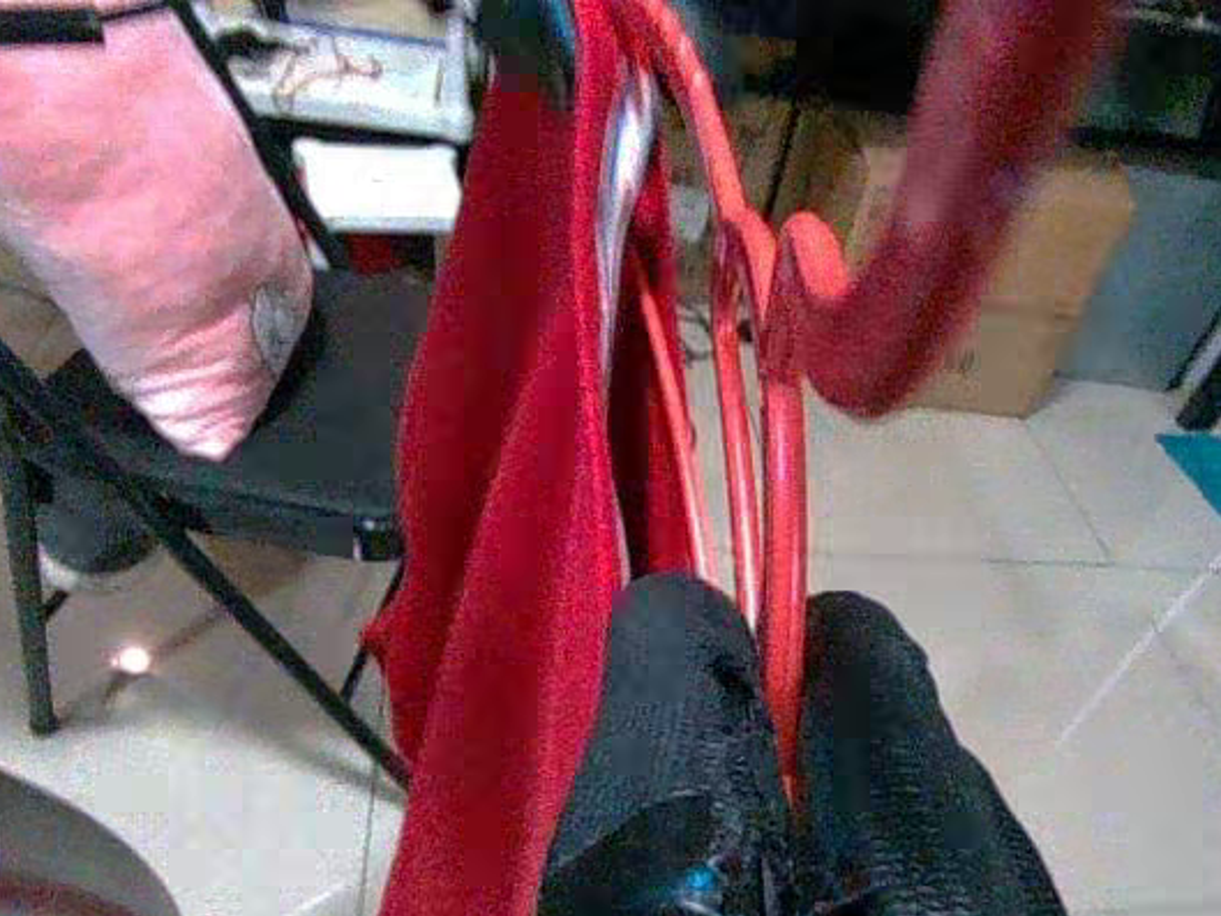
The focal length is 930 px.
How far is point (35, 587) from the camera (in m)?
0.828
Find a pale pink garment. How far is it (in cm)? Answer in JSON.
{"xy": [102, 155], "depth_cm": 66.3}
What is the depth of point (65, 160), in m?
0.649
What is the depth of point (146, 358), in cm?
72.2
